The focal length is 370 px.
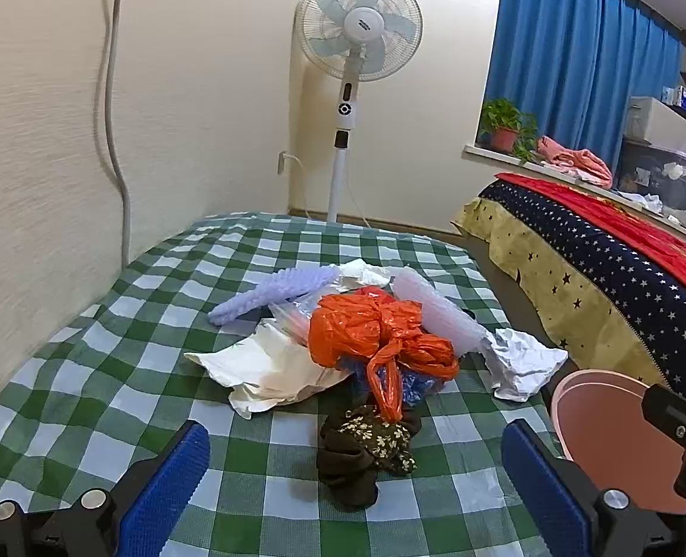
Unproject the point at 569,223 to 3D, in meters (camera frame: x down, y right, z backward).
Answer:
(-0.127, 0.466, -0.655)

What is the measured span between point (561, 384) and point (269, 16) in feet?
3.311

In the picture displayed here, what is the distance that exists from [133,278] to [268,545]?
0.326 meters

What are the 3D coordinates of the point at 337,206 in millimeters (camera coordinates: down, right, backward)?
(-288, -25, -1455)

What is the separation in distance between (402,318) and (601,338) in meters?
0.424

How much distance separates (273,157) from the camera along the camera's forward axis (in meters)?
1.203

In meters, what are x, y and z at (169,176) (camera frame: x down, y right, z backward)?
(-0.159, -0.261, -0.496)

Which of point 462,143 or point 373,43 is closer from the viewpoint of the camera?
point 373,43

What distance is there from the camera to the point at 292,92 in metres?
1.268

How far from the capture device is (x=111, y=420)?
20.0 centimetres

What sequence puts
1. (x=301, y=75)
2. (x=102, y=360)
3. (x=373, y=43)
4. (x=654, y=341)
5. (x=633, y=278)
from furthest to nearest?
(x=301, y=75), (x=373, y=43), (x=633, y=278), (x=654, y=341), (x=102, y=360)

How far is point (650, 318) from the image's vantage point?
1.265 ft

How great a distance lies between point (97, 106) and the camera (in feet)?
0.946

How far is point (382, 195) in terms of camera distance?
1.631 m

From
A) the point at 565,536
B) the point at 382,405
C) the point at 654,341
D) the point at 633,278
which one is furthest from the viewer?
the point at 633,278

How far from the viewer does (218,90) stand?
607mm

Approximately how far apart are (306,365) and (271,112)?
979 millimetres

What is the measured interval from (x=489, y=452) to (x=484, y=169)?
159.2 centimetres

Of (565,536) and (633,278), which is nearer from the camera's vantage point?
(565,536)

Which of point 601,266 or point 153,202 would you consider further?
point 601,266

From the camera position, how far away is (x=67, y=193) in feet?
0.909

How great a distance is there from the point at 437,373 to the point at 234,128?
27.71 inches

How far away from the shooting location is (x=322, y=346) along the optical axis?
22.8 cm
